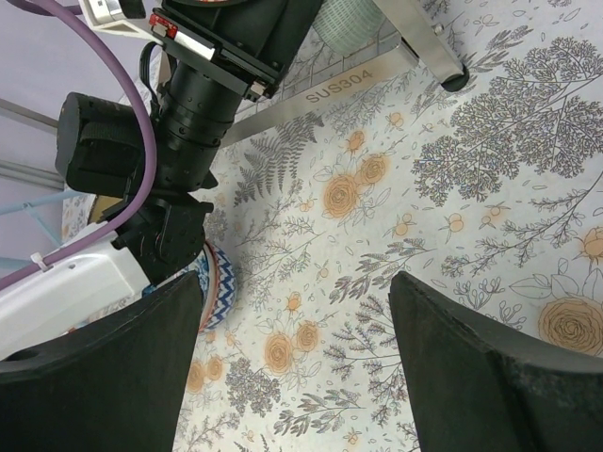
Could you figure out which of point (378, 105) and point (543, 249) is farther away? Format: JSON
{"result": "point (378, 105)"}
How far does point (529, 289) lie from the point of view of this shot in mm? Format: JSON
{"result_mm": 278}
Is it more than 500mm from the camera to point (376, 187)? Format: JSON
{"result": false}
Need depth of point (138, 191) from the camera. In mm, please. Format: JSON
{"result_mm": 317}
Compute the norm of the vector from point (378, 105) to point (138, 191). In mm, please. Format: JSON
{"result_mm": 234}
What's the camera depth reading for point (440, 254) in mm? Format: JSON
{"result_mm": 325}
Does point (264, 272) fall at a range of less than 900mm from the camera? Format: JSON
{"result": true}
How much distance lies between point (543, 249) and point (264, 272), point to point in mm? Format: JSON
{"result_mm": 273}
